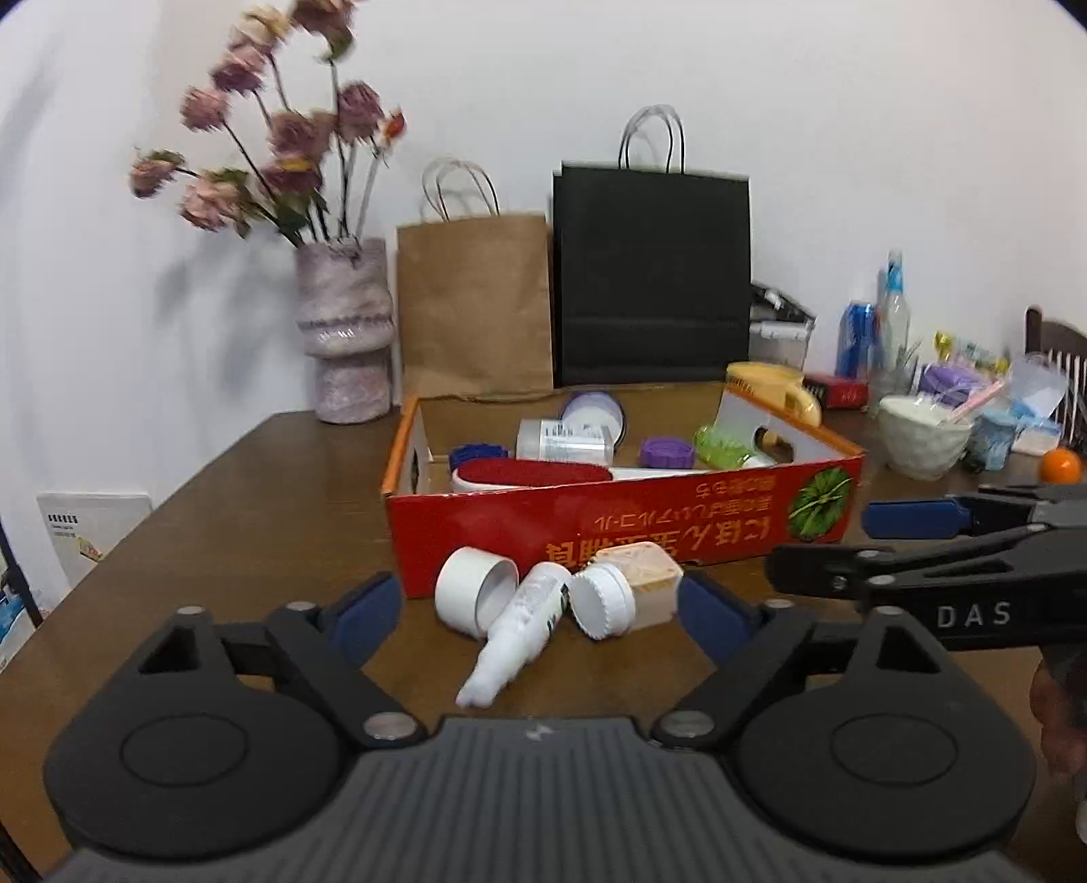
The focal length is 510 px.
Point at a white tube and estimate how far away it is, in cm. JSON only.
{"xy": [520, 632], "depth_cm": 23.1}
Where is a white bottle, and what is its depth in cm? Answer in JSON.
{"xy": [561, 440], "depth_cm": 43.0}
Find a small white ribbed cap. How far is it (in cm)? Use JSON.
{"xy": [602, 602], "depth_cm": 24.2}
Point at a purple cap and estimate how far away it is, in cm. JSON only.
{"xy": [668, 454], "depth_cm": 46.0}
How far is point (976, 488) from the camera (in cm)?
40.8
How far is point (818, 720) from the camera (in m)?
0.055
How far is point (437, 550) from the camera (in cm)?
28.0
